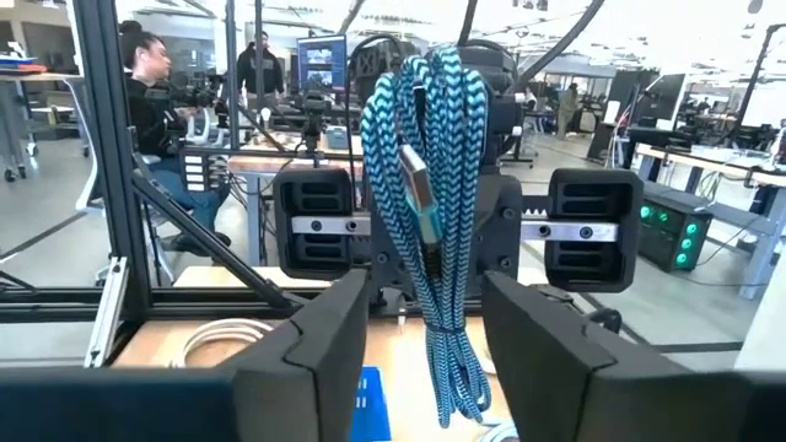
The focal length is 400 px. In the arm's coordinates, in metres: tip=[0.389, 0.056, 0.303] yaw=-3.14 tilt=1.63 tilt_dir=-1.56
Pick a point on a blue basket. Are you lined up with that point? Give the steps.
Blue basket: pixel (370, 416)
Spot straight below the gripper: (432, 288)
Offset right in the image ≈ -0.024 m
Offset up in the image ≈ 0.254 m (as if seen from straight overhead; perspective puts the point's pixel below the landing spot)
Image right, in the arm's axes = (cos(yaw), sin(yaw)) = (cos(-3.14), sin(-3.14)) = (-1.000, -0.002)
Image up, in the arm's axes = (-sin(yaw), cos(yaw)) = (0.002, -1.000)
Move = offset right × image right + offset up × image up = -0.024 × (-1.000, -0.002) + 0.254 × (0.002, -1.000) = (0.025, -0.254) m
Goal = tip + move = (0.389, 0.056) + (0.025, -0.254) = (0.414, -0.198) m
Length of the move = √(0.025² + (-0.254)²) = 0.255 m
Lined up (within 0.02 m)? 0.255 ≥ 0.02, so no
